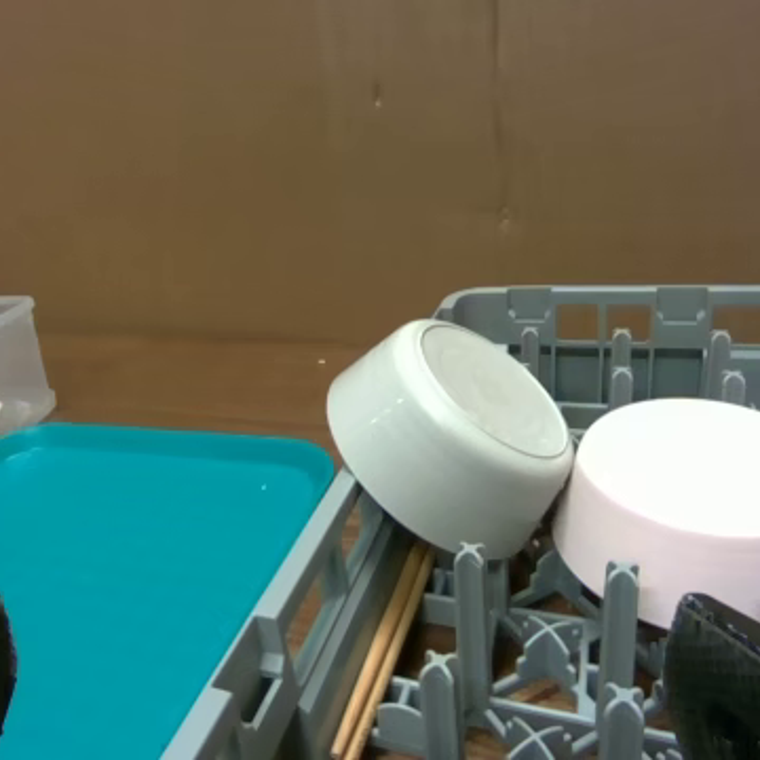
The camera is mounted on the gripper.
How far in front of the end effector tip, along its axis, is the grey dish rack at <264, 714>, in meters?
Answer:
Around 0.075 m forward.
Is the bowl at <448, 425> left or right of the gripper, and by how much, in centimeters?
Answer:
4.3 cm right, approximately.
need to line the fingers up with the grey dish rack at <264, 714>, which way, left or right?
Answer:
Easy: left.
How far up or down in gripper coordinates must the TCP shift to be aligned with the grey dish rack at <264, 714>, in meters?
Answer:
Shift 0.110 m down.
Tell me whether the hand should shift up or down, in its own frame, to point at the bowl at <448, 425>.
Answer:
Move the gripper down.
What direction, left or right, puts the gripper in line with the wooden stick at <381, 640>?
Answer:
I'm going with right.
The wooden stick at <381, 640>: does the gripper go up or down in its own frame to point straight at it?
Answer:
It's down in the gripper's frame.
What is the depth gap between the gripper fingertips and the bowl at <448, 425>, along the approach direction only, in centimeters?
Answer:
16.3 cm.
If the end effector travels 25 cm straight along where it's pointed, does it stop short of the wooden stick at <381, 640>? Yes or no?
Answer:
no
